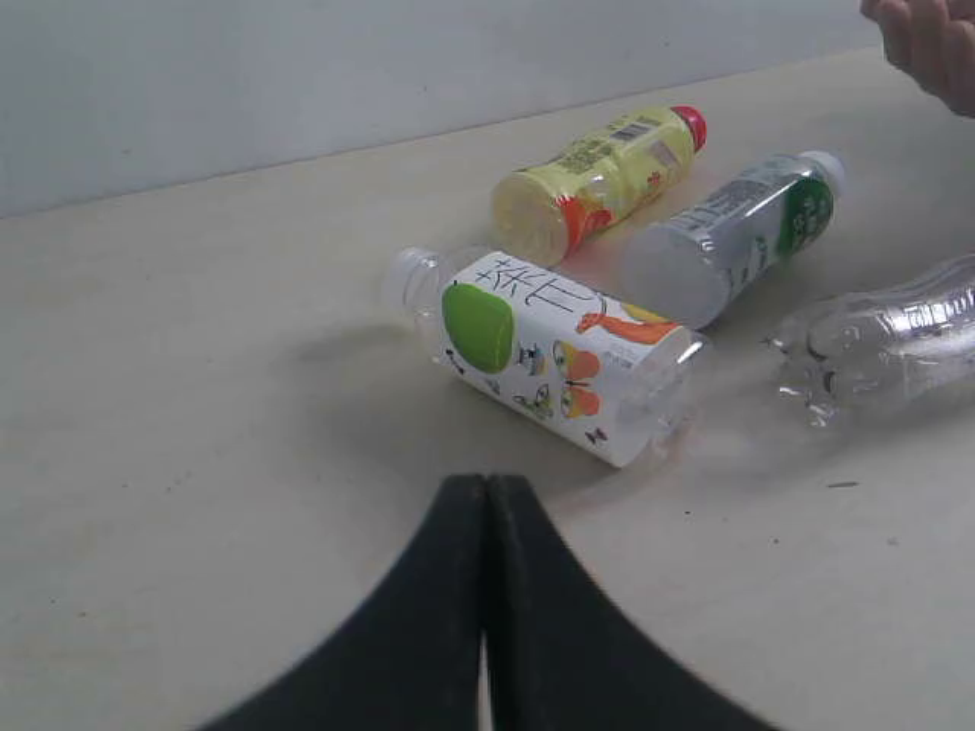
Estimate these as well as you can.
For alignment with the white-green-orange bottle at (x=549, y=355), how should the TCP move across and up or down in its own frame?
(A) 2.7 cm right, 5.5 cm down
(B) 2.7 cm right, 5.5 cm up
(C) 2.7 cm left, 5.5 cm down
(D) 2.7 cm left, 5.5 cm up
A
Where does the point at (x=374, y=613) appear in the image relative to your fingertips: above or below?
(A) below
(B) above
A
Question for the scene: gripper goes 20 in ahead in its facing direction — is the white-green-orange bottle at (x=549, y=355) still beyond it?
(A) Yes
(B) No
B
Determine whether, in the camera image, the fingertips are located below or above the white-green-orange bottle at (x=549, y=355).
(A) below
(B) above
A
